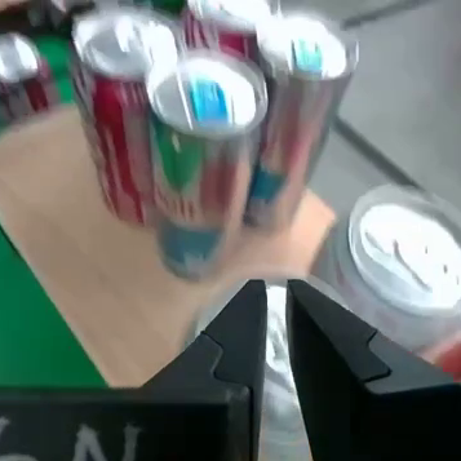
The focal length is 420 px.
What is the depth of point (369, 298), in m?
0.15
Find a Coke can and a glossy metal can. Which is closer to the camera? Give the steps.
Coke can: at (124, 36), depth ≈ 20.6 cm
Glossy metal can: at (208, 91), depth ≈ 17.6 cm
Compare the depths: 17.6 < 20.6
Closer: glossy metal can
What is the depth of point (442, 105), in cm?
196.6
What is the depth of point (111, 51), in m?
0.20
